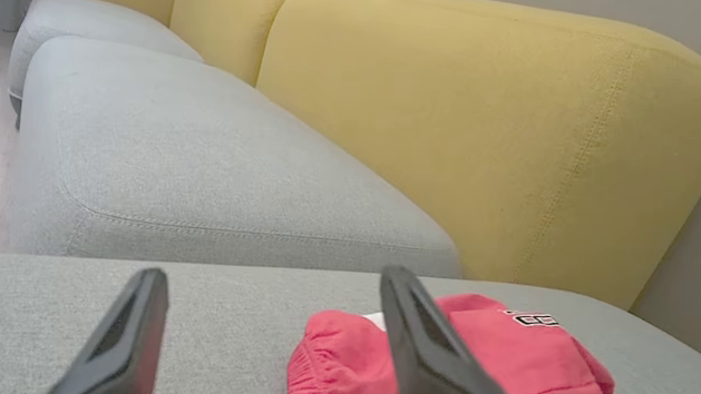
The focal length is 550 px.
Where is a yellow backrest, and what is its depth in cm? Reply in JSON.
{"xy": [539, 118], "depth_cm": 72.8}
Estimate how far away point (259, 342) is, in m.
0.317
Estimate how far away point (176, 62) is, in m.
1.322
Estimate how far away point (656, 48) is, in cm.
67.8
